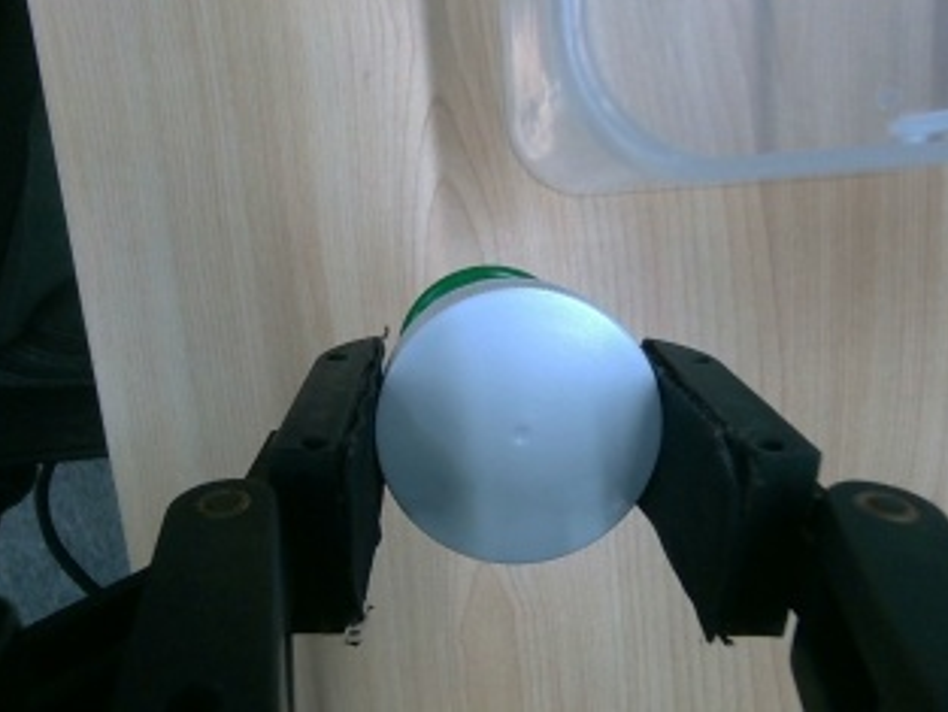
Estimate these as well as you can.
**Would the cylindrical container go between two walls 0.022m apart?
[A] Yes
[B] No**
[B] No

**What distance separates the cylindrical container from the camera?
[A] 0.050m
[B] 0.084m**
[B] 0.084m

